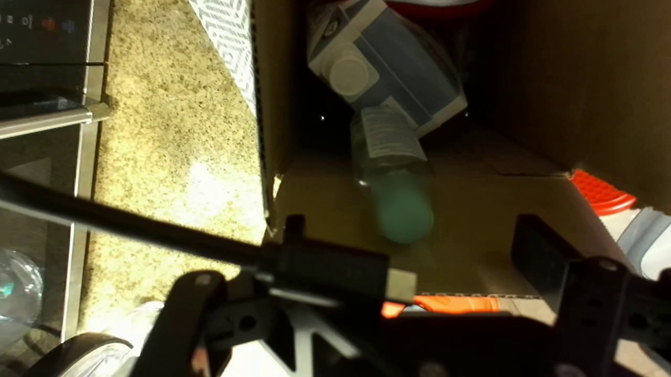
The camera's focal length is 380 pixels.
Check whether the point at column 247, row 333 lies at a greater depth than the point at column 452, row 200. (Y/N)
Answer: N.
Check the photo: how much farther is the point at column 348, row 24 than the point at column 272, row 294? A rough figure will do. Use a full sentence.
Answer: The additional distance from the camera to the point at column 348, row 24, beyond the point at column 272, row 294, is 122 mm.
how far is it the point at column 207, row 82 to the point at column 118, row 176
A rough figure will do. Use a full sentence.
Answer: Measured point to point, the point at column 207, row 82 and the point at column 118, row 176 are 182 mm apart.
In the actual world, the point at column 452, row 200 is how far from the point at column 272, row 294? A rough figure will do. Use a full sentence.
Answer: As the crow flies, the point at column 452, row 200 to the point at column 272, row 294 is 125 mm.
